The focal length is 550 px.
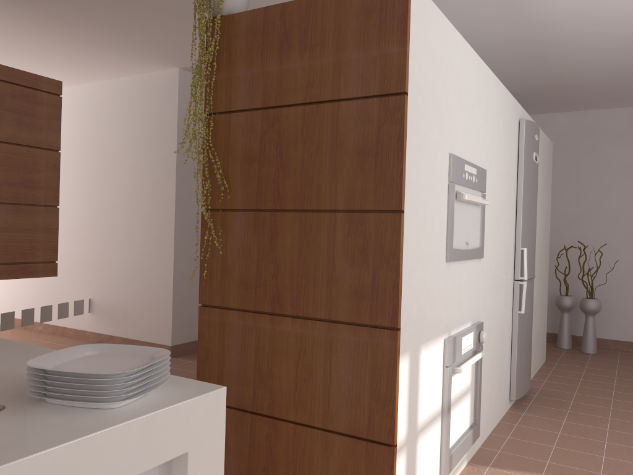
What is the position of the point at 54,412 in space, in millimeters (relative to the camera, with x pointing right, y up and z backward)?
(-452, -301, -944)

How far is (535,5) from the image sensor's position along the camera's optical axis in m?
3.23

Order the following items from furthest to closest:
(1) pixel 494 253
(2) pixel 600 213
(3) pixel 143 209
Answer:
(2) pixel 600 213 → (3) pixel 143 209 → (1) pixel 494 253

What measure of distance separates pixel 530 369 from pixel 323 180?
8.87 ft

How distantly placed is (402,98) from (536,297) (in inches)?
125

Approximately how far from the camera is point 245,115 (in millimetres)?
2194

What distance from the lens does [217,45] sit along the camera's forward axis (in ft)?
7.28

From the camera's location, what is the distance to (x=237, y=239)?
7.25 ft

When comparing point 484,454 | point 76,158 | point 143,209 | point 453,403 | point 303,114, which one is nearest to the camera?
point 303,114

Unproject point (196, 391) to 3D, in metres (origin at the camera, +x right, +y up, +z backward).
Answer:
(-0.24, -0.31, -1.09)

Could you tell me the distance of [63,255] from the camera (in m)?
5.49

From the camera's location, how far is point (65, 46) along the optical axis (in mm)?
4247

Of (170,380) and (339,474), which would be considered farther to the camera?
(339,474)

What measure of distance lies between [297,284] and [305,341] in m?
0.21

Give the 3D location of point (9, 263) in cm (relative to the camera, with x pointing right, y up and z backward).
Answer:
(-176, -15, -314)

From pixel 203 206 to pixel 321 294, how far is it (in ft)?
2.02

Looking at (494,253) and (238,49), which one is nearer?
(238,49)

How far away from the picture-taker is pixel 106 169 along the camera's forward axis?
17.0 feet

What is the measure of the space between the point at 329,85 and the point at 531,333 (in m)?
2.70

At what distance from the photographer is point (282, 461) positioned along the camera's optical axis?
82.5 inches

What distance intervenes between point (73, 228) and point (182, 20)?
8.87 ft

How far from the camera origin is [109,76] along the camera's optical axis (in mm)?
5050

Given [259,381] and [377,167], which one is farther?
[259,381]
